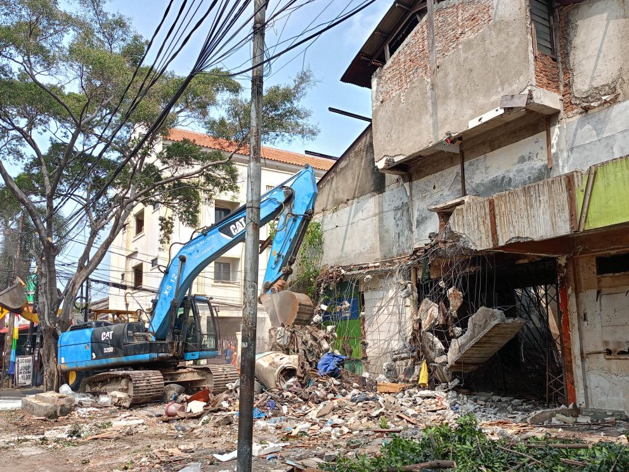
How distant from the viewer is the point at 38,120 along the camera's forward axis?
17701 millimetres

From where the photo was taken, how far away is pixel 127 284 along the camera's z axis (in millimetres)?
32202

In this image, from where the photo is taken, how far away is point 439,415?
10.7 metres

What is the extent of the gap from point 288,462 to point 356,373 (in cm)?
811

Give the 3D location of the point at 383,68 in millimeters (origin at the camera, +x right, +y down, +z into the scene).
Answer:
(1766, -4311, 14973)

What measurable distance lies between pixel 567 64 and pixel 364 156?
20.0 ft

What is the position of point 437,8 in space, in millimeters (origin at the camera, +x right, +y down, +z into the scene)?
(2810, -5184, 13300)

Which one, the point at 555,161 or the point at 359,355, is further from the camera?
the point at 359,355

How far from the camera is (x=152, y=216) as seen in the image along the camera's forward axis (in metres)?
30.8

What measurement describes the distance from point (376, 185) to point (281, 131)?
16.0 feet

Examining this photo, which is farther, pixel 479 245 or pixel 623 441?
pixel 479 245

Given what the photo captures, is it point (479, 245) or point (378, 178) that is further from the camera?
point (378, 178)

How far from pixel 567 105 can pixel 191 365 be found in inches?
398

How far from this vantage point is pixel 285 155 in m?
32.7

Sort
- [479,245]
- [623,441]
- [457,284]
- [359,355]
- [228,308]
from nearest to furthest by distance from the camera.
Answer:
[623,441] < [479,245] < [457,284] < [359,355] < [228,308]

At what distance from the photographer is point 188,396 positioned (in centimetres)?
1317

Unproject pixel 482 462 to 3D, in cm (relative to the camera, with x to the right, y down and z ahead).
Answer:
(161, 217, 562)

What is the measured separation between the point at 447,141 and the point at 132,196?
10190 mm

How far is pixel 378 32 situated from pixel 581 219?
8.53 m

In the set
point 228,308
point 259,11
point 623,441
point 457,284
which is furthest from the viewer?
point 228,308

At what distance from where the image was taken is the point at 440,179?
13.7m

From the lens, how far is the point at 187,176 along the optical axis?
18060 mm

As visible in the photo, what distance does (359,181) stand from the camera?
1632 cm
